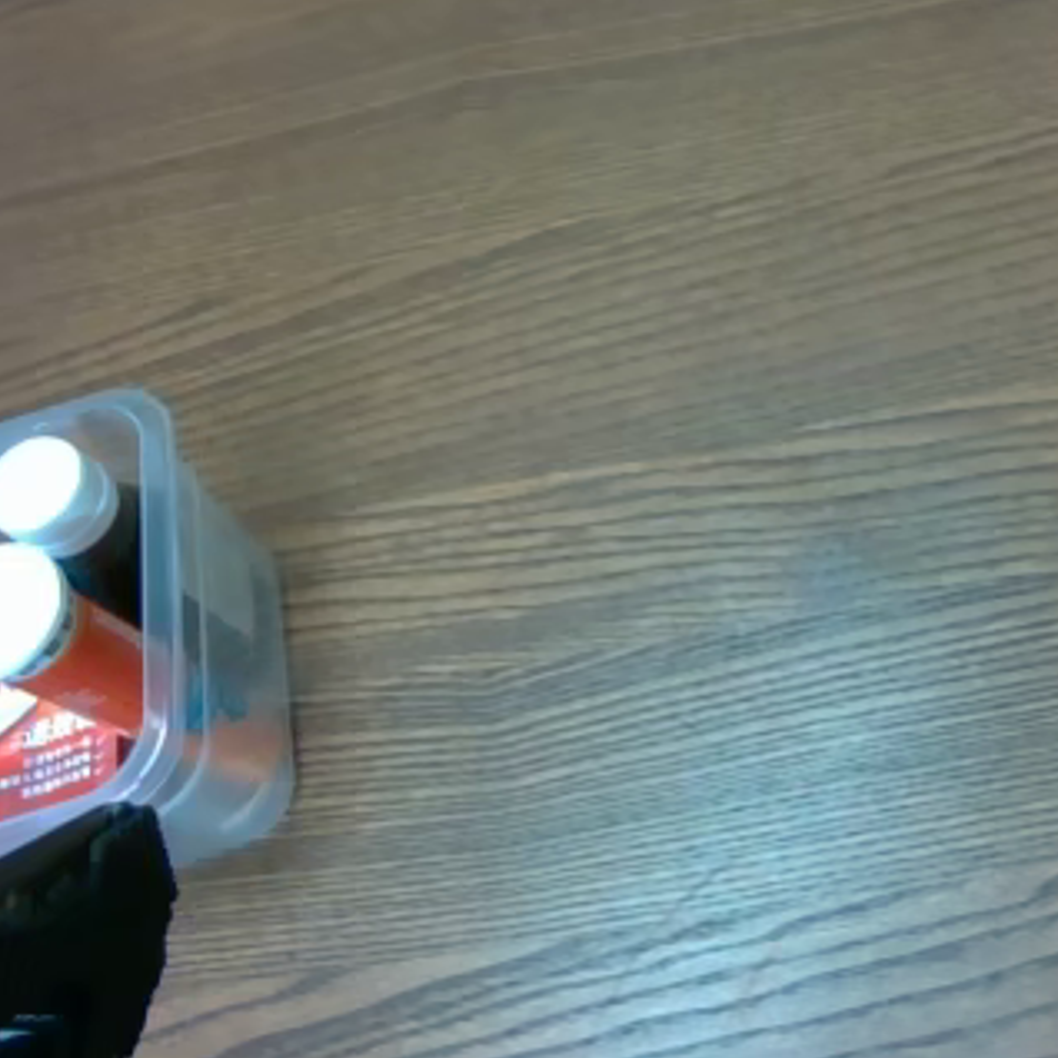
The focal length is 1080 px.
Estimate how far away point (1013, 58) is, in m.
0.47
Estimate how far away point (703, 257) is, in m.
0.45
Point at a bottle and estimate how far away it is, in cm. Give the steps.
Location: (14, 630)
Edges: (26, 689), (60, 571)
Size in the image = √((60 - 26)² + (689 - 571)²) = 123 px
Physical size ≈ 3.0 cm
Distance from the camera = focal length × physical size / size in the image = 1080 × 3.0 / 123 = 26.3 cm
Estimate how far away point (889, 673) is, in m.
0.36
